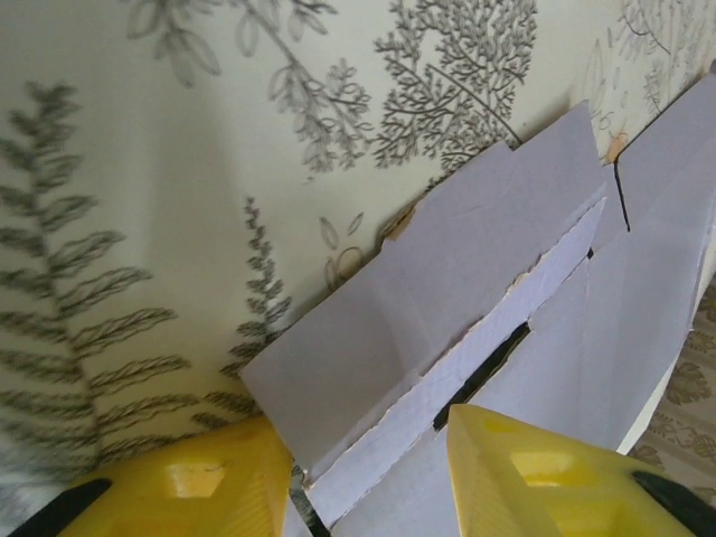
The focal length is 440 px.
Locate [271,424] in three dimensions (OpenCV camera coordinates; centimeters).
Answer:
(-1.7, 3.0, 8.3)

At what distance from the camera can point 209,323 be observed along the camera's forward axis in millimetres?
72

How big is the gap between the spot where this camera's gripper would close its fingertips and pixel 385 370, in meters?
0.013

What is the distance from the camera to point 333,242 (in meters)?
0.085

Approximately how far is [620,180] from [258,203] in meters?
0.165

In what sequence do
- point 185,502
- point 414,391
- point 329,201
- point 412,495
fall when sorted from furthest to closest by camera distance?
point 412,495, point 414,391, point 329,201, point 185,502

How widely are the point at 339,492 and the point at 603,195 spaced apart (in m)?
0.121

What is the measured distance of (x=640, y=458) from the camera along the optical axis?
62.3 centimetres

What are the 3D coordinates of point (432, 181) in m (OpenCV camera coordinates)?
(0.016, -0.020, 0.100)

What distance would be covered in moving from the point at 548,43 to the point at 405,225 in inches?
2.62

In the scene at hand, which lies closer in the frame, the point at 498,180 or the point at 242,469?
the point at 242,469

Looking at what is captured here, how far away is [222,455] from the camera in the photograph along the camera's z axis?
0.072 metres

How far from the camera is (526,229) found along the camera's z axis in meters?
0.121

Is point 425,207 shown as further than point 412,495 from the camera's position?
No

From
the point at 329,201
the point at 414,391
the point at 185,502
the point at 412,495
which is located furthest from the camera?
the point at 412,495

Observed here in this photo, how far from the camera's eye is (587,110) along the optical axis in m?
0.134

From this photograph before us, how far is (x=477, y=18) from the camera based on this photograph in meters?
0.092

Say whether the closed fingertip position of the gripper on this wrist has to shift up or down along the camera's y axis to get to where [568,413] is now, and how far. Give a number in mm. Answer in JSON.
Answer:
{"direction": "down", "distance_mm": 36}

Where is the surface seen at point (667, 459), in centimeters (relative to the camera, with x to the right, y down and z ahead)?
(43.0, 26.8, 60.7)

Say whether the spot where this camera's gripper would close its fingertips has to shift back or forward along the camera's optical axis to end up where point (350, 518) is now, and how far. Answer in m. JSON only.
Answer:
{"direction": "forward", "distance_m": 0.020}

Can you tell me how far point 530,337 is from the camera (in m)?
0.152

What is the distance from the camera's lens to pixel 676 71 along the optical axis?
0.197 metres

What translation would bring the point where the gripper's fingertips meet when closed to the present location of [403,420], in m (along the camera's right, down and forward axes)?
(0.008, 0.003, 0.014)

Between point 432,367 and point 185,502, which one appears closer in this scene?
point 185,502

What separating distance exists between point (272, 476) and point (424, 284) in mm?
51

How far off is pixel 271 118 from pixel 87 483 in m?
0.061
